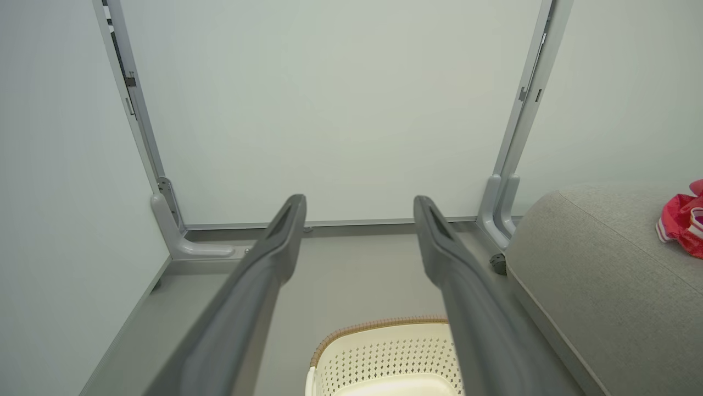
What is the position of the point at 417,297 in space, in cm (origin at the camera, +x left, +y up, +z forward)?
(-17.4, -28.2, 70.1)

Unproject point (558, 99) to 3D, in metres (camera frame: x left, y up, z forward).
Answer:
(-0.586, 0.255, 0.741)

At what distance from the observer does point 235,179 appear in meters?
0.74

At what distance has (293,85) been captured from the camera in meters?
0.64

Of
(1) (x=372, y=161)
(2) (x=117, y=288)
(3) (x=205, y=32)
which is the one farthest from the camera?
(1) (x=372, y=161)

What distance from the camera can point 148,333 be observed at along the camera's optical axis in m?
0.58

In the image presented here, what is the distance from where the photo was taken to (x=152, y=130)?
651 mm

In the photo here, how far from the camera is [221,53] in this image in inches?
23.36

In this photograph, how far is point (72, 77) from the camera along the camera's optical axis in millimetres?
394

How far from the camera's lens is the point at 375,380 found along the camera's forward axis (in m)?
0.50

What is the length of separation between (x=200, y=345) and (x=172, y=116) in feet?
2.44

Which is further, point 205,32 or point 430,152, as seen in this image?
point 430,152

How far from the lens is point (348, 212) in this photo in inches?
33.03

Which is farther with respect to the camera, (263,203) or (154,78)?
(263,203)

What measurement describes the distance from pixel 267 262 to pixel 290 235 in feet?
0.04

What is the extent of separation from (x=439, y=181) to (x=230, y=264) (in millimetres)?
662

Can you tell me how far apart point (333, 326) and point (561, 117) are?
2.801 ft

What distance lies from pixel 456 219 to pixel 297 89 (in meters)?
0.64

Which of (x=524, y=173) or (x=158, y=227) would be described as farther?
(x=524, y=173)

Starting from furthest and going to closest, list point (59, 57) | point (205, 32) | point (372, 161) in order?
1. point (372, 161)
2. point (205, 32)
3. point (59, 57)

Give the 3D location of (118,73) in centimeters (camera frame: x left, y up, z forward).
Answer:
(44.3, 22.2, 49.4)

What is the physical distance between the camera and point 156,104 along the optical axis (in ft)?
2.05

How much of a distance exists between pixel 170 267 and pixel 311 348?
1.575 feet
